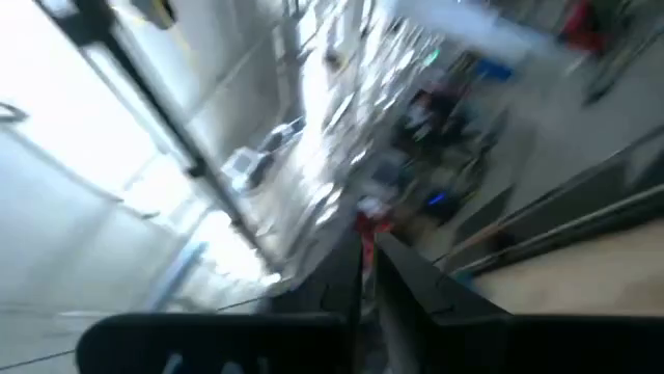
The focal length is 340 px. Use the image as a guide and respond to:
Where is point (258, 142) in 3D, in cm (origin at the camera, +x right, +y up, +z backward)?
(-81.7, 50.4, -353.9)

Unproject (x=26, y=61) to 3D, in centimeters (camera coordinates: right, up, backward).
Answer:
(-149.5, 62.2, -161.1)

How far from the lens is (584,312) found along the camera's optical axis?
0.40m

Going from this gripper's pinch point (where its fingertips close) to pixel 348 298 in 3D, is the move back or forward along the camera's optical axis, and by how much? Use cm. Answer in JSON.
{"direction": "back", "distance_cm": 4.2}

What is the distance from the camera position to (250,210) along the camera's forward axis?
156.66 inches

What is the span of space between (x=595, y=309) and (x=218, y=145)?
119.56 inches

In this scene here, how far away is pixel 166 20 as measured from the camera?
5.785 ft

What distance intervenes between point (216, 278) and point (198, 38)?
2734mm

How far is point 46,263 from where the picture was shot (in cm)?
221.8

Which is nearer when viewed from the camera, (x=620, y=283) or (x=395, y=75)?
(x=620, y=283)

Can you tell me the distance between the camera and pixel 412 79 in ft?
15.37

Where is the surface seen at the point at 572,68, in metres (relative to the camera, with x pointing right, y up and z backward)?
(2.581, 1.349, -3.666)

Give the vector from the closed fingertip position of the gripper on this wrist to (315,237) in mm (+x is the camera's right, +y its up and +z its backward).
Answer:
(-346, -725, -5327)

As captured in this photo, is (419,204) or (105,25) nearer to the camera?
(105,25)

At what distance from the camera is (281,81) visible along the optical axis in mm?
3314

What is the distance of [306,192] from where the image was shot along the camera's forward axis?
4.80m

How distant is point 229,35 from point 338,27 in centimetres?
143.9

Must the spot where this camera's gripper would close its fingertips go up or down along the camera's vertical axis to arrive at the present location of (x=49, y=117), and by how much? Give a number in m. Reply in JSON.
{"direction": "up", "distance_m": 0.413}

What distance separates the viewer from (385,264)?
89 millimetres

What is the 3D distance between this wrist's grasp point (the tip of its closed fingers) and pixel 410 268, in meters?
0.03

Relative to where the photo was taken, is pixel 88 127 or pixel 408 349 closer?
pixel 408 349

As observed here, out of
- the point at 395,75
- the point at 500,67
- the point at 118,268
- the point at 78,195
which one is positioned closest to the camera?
the point at 78,195

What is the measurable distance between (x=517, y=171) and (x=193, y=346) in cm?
427.6

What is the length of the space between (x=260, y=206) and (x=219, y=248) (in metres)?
0.69

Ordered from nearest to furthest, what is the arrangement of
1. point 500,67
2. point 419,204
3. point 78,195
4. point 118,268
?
point 78,195
point 118,268
point 500,67
point 419,204

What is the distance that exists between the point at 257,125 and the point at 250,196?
89.3 centimetres

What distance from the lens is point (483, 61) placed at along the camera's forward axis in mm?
4355
